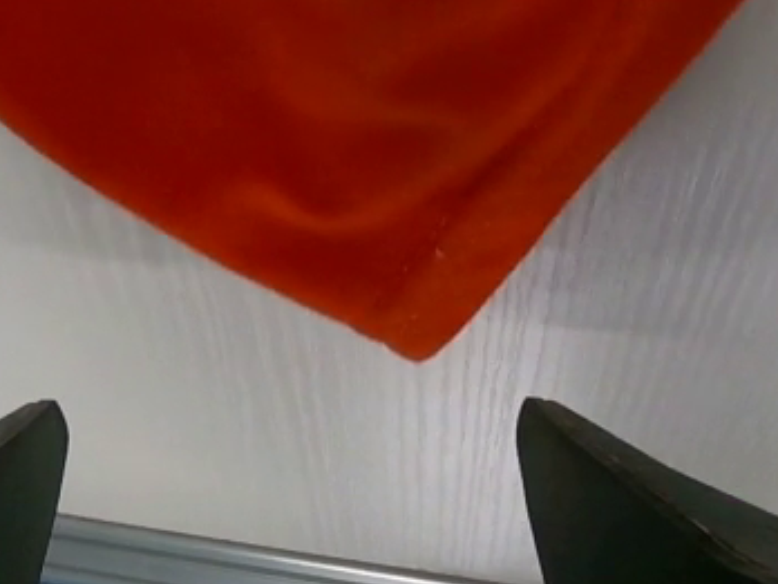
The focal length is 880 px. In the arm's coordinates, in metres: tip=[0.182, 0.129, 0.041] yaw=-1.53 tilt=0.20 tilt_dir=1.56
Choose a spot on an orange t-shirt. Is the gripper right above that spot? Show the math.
Orange t-shirt: at (340, 21)
Going straight down, the gripper lands at: (323, 280)
Offset right in the image ≈ 0.004 m
Offset up in the image ≈ 0.064 m
Image right, in the arm's axes = (cos(yaw), sin(yaw)) = (cos(-1.53), sin(-1.53)) = (0.041, -0.999)
Image up, in the arm's axes = (-sin(yaw), cos(yaw)) = (0.999, 0.041)
Move = offset right × image right + offset up × image up = 0.004 × (0.041, -0.999) + 0.064 × (0.999, 0.041) = (0.064, -0.001) m
Goal = tip + move = (0.182, 0.129) + (0.064, -0.001) = (0.246, 0.128) m
Length of the move = √(0.064² + (-0.001)²) = 0.064 m
Lined up (within 0.02 m)? 0.064 ≥ 0.02, so no
